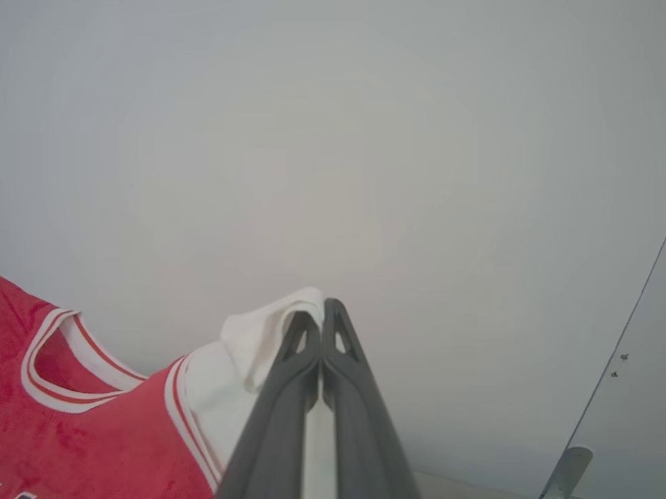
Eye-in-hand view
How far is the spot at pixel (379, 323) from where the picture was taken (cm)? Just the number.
53.3

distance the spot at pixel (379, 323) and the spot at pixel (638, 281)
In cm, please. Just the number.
32.1

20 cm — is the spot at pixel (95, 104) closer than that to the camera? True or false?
false

